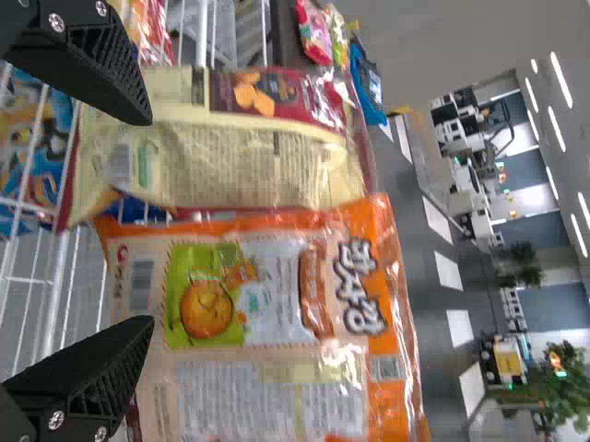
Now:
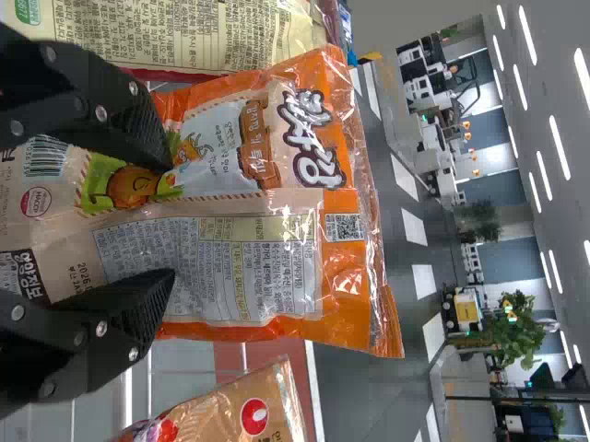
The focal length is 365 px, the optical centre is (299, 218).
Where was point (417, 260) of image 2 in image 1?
[452, 305]
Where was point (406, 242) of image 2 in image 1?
[439, 286]
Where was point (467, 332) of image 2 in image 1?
[510, 386]
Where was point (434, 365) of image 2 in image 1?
[474, 421]
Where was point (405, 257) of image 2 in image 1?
[439, 301]
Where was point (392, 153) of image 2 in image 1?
[424, 196]
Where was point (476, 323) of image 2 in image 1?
[519, 376]
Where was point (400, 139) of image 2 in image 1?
[432, 182]
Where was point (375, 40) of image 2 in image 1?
[405, 94]
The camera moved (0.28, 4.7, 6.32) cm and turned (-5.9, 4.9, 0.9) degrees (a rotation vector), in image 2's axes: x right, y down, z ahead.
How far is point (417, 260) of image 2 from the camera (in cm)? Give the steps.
Same point in image 1: (452, 305)
Lens distortion: small
Corrected for the turn = (452, 305) rotated by (5.9, -4.9, -0.9) degrees = (415, 262)
Parallax in x = 415 - 417 = -2 px, too small to triangulate
Estimated depth ≈ 579.9 cm
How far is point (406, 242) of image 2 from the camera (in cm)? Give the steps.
Same point in image 1: (439, 286)
Lens distortion: small
Corrected for the turn = (439, 286) rotated by (5.9, -4.9, -0.9) degrees = (403, 244)
Parallax in x = 403 - 406 = -3 px, too small to triangulate
Estimated depth ≈ 543.5 cm
